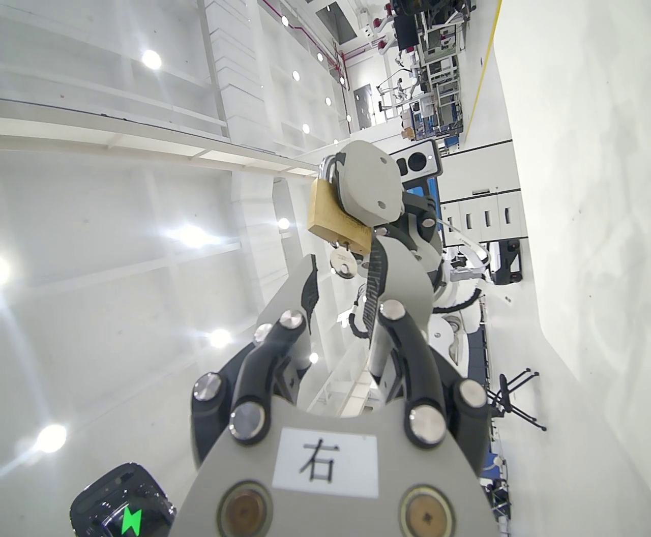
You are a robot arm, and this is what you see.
As far as I can tell, the point at (141, 344) is 3.65 metres from the camera.
A string stretched from the point at (157, 35) to the point at (141, 344) would measure 5.37 metres.
The camera sees the point at (157, 35) at a depth of 3.91 metres.
As far as I can tell, the point at (555, 403) is 2.51 metres from the camera.
